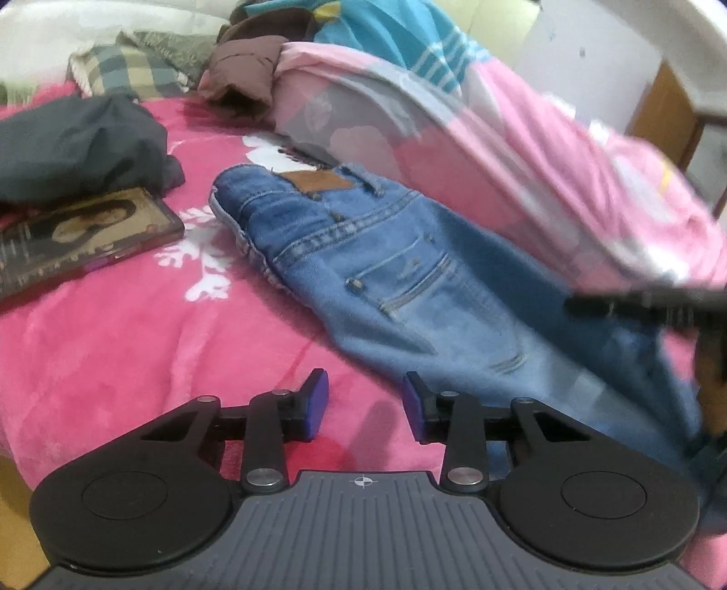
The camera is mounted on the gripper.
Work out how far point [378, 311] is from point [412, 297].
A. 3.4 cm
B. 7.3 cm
A
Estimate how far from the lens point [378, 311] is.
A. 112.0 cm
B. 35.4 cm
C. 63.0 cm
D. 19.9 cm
D
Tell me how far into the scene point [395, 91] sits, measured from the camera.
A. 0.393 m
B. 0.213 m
A
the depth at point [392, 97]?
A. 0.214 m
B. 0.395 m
B
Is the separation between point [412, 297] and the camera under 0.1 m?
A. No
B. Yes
A
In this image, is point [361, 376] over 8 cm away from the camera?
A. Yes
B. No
A
